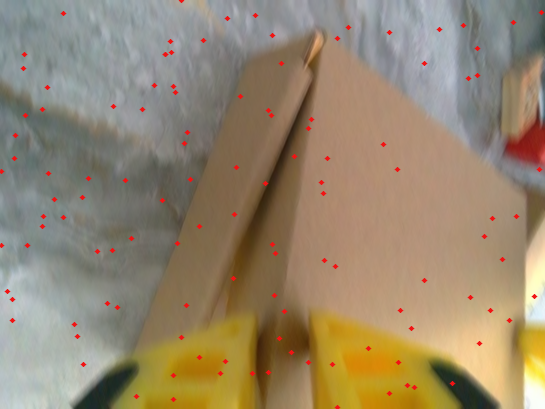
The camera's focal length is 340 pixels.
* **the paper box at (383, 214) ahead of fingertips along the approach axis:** 3.7 cm
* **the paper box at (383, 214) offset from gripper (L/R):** 3.6 cm right
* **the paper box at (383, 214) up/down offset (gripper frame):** 1.8 cm up
